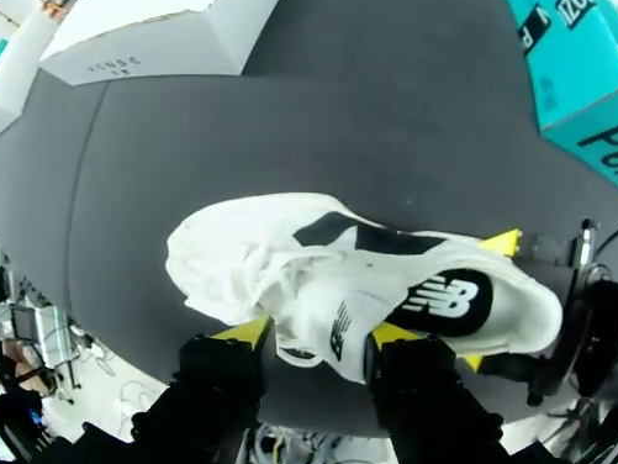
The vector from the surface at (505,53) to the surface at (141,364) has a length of 24.1 in.
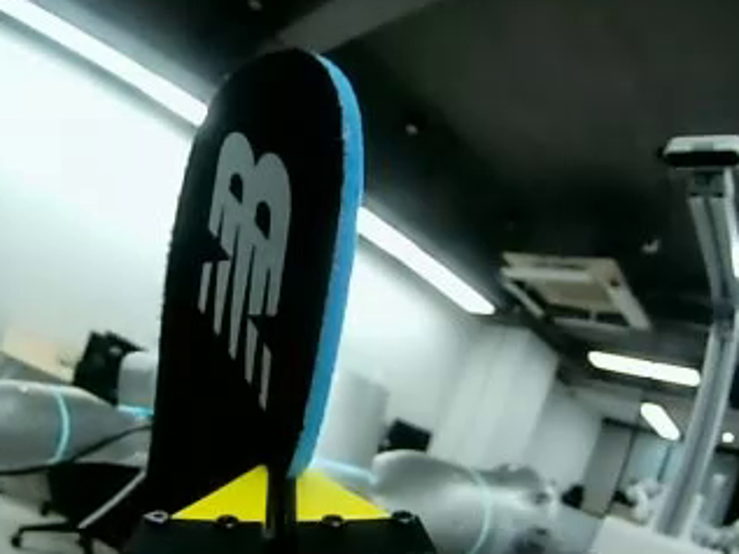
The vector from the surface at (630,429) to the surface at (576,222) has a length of 136.5 in.
